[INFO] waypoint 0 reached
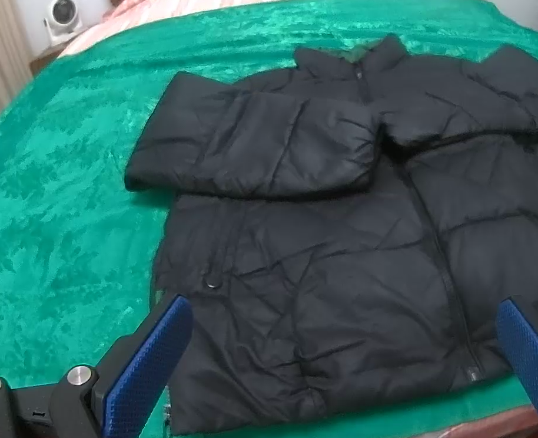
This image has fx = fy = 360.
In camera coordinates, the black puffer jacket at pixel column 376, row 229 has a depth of 32 cm.
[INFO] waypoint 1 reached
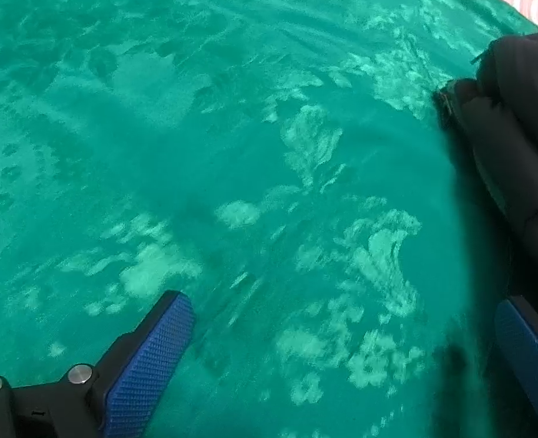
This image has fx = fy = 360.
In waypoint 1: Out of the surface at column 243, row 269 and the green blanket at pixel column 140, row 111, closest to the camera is the surface at column 243, row 269.
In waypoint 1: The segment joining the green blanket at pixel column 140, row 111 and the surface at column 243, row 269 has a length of 9 cm.
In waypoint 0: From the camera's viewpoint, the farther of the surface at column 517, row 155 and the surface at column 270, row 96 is the surface at column 270, row 96.
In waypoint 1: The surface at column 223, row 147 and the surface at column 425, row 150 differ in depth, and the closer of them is the surface at column 223, row 147.
